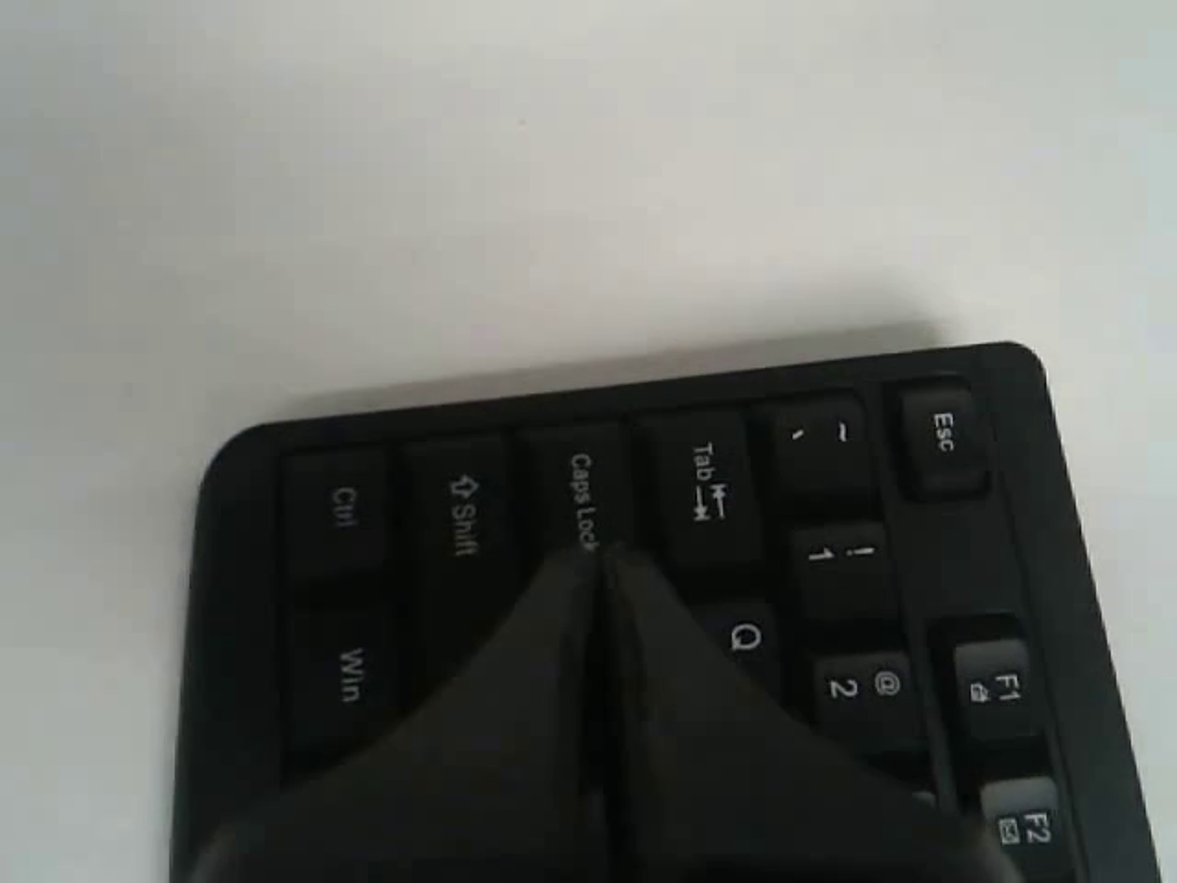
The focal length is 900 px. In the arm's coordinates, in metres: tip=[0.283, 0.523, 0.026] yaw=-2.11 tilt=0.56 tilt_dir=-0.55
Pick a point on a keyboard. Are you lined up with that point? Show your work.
Keyboard: pixel (859, 523)
Spot straight below the gripper: (591, 646)
Offset right in the picture ≈ 0.039 m
Offset up in the picture ≈ 0.020 m
Picture right, in the arm's axes = (cos(yaw), sin(yaw)) = (cos(-2.11), sin(-2.11)) = (-0.513, -0.858)
Picture up, in the arm's axes = (-sin(yaw), cos(yaw)) = (0.858, -0.513)
Move = offset right × picture right + offset up × picture up = 0.039 × (-0.513, -0.858) + 0.020 × (0.858, -0.513) = (-0.003, -0.044) m
Target = tip + move = (0.283, 0.523) + (-0.003, -0.044) = (0.280, 0.479) m
Length of the move = √((-0.003)² + (-0.044)²) = 0.044 m
Lined up (within 0.02 m)? 0.044 ≥ 0.02, so no
